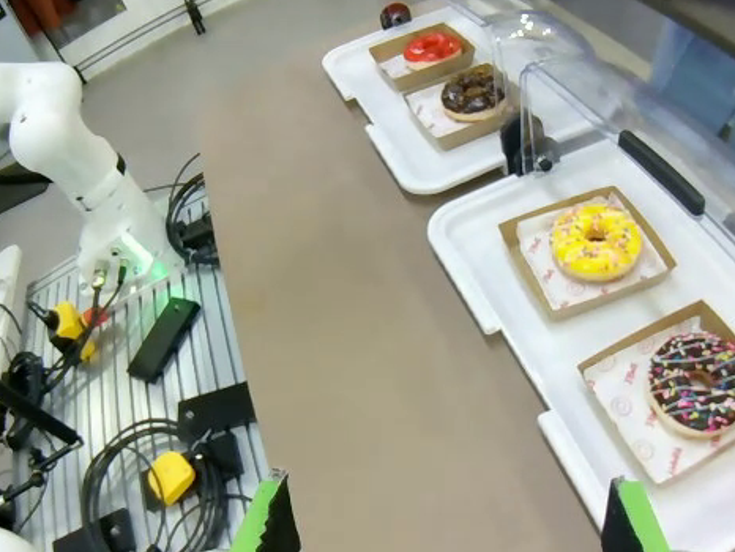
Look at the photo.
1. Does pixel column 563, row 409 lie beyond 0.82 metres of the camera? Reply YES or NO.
NO
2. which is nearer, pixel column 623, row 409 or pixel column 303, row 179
pixel column 623, row 409
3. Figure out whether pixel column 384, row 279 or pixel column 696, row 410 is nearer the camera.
pixel column 696, row 410
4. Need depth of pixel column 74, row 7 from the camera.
about 3.368 metres
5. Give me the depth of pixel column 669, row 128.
about 0.394 metres
